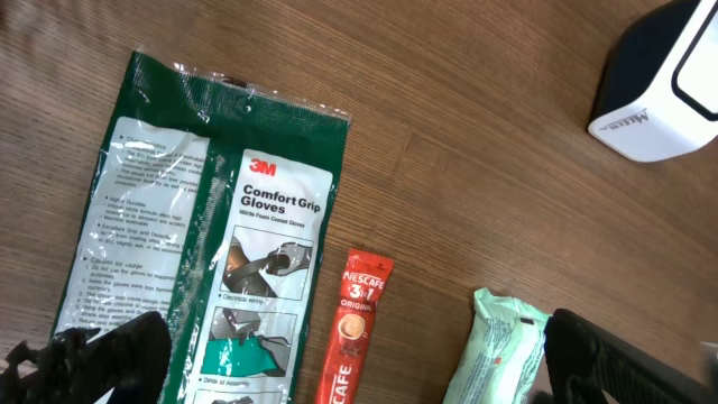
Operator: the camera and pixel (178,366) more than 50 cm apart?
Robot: nope
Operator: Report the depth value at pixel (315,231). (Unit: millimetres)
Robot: 236 mm
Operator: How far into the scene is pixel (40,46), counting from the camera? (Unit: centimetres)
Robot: 19.9 cm
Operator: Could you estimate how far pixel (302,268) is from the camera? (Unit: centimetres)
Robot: 23.0 cm
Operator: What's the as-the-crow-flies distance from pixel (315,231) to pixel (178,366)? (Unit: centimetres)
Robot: 10.8 cm
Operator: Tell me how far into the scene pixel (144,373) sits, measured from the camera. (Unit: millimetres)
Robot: 84 mm
